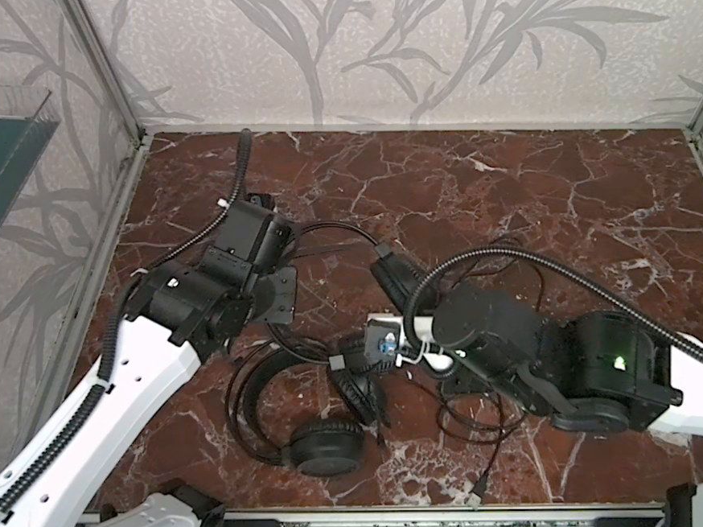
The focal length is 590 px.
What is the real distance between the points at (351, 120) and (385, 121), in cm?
7.2
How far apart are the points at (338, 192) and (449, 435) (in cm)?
48.4
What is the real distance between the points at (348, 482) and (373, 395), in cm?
13.1
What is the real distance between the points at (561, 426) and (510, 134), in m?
0.850
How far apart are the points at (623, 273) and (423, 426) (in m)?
0.438
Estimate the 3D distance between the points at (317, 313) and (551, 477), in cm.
42.1
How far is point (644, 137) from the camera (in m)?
1.236
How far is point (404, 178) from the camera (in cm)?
115.9
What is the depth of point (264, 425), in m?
0.857
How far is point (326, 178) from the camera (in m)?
1.161
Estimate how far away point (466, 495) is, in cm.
79.6
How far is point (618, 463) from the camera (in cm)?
82.5
